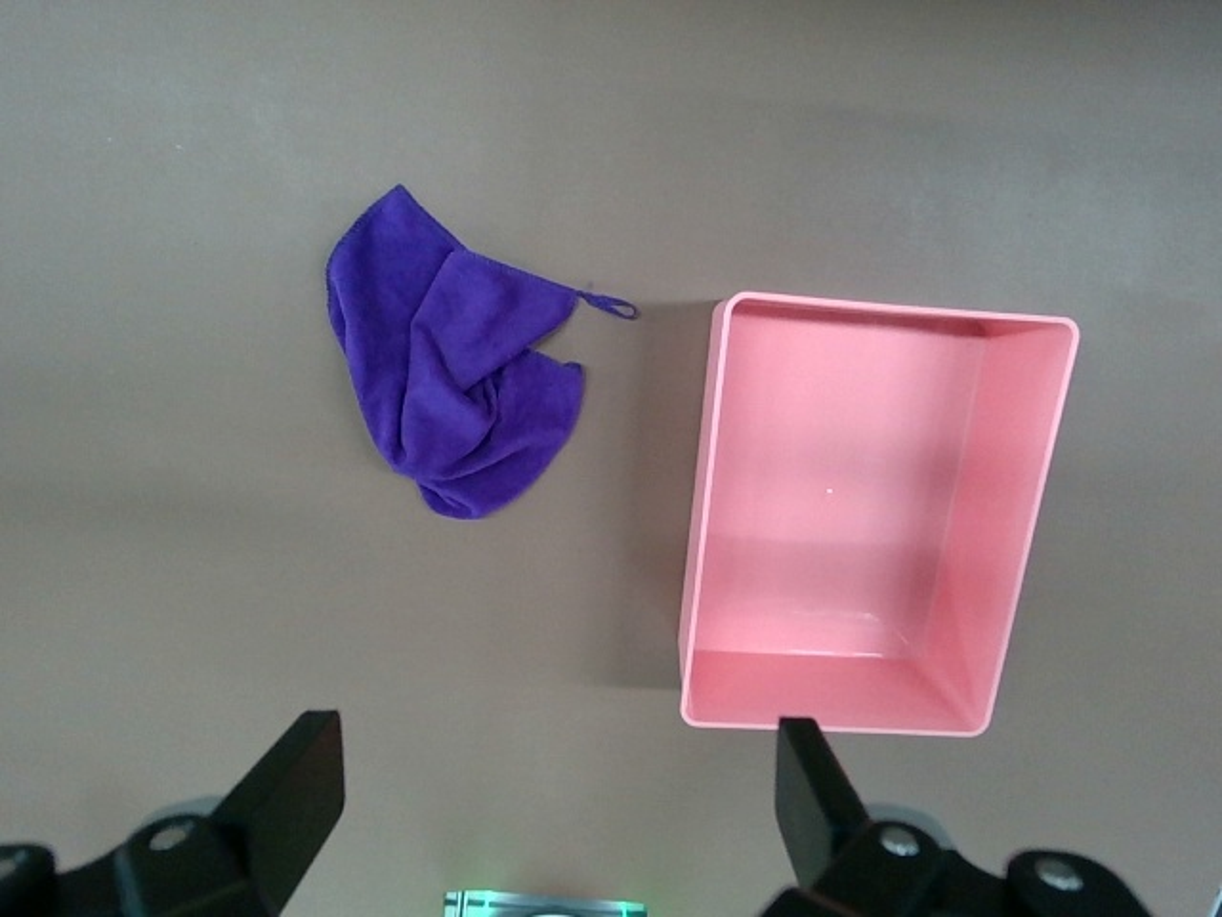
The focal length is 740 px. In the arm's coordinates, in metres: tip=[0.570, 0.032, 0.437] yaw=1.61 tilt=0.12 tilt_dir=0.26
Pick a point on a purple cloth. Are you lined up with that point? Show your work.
Purple cloth: at (468, 411)
Going straight down, the gripper lands at: (582, 410)
Offset right in the picture ≈ -0.085 m
Offset up in the picture ≈ 0.005 m
Picture right, in the arm's axes = (cos(yaw), sin(yaw)) = (cos(1.61), sin(1.61)) = (-0.039, 0.999)
Picture up, in the arm's axes = (-sin(yaw), cos(yaw)) = (-0.999, -0.039)
Move = offset right · picture right + offset up · picture up = -0.085 · (-0.039, 0.999) + 0.005 · (-0.999, -0.039) = (-0.002, -0.085) m
Goal = tip + move = (0.570, 0.032) + (-0.002, -0.085) = (0.568, -0.053) m
Length of the move = √((-0.002)² + (-0.085)²) = 0.085 m
Lined up (within 0.02 m)? 0.085 ≥ 0.02, so no
